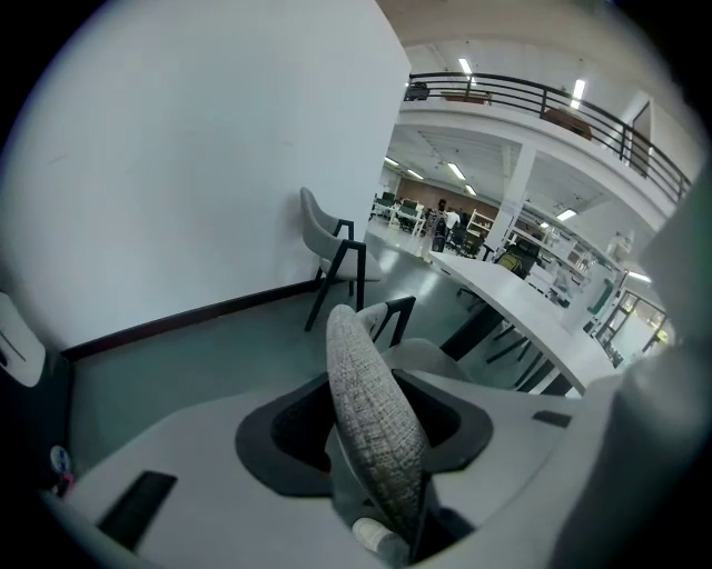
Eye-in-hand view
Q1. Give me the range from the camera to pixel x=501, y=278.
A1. ~49.3 cm

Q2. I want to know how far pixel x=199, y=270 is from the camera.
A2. ~69.6 cm

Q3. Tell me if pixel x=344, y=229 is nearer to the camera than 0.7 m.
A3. No

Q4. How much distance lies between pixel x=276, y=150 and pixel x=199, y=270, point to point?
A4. ~73.8 cm

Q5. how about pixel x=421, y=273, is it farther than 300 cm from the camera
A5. No

